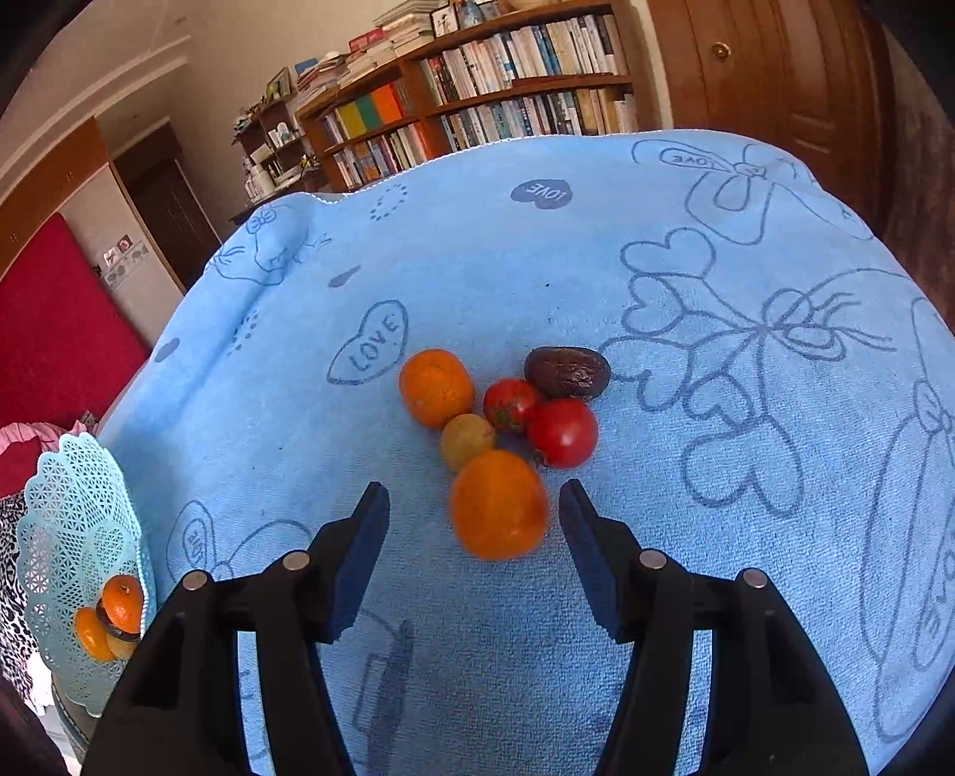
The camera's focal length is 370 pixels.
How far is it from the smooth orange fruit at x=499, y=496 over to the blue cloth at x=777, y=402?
About 141 millimetres apart.
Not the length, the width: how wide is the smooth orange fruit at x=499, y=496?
Just about 36 millimetres.
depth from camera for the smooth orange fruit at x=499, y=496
About 121 millimetres from the camera.
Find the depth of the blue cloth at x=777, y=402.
That's 132 millimetres.
